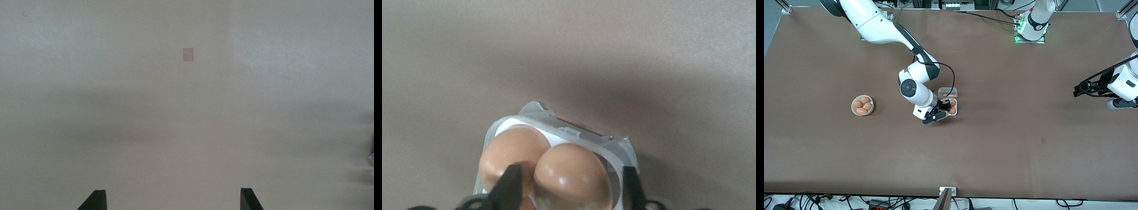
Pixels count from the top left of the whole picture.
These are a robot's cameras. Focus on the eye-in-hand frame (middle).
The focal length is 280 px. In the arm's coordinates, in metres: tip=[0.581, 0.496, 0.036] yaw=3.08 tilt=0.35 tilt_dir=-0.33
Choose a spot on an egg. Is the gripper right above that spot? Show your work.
Egg: pixel (574, 187)
Where the gripper would land: (573, 181)
Offset right in the picture ≈ 0.008 m
Offset up in the picture ≈ 0.004 m
Picture right, in the arm's axes = (cos(yaw), sin(yaw)) = (cos(3.08), sin(3.08)) = (-0.998, 0.062)
Picture up, in the arm's axes = (-sin(yaw), cos(yaw)) = (-0.062, -0.998)
Move = offset right × picture right + offset up × picture up = 0.008 × (-0.998, 0.062) + 0.004 × (-0.062, -0.998) = (-0.008, -0.003) m
New position = tip + move = (0.581, 0.496) + (-0.008, -0.003) = (0.573, 0.493) m
Length of the move = √((-0.008)² + (-0.003)²) = 0.009 m
Lined up (within 0.02 m)? 0.009 < 0.02, so yes
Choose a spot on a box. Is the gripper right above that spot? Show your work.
Box: pixel (569, 127)
Where the gripper would land: (573, 181)
Offset right in the picture ≈ -0.018 m
Offset up in the picture ≈ 0.025 m
Picture right, in the arm's axes = (cos(yaw), sin(yaw)) = (cos(3.08), sin(3.08)) = (-0.998, 0.062)
Picture up, in the arm's axes = (-sin(yaw), cos(yaw)) = (-0.062, -0.998)
Move = offset right × picture right + offset up × picture up = -0.018 × (-0.998, 0.062) + 0.025 × (-0.062, -0.998) = (0.016, -0.026) m
New position = tip + move = (0.581, 0.496) + (0.016, -0.026) = (0.597, 0.470) m
Length of the move = √(0.016² + (-0.026)²) = 0.031 m
Lined up (within 0.02 m)? 0.031 ≥ 0.02, so no
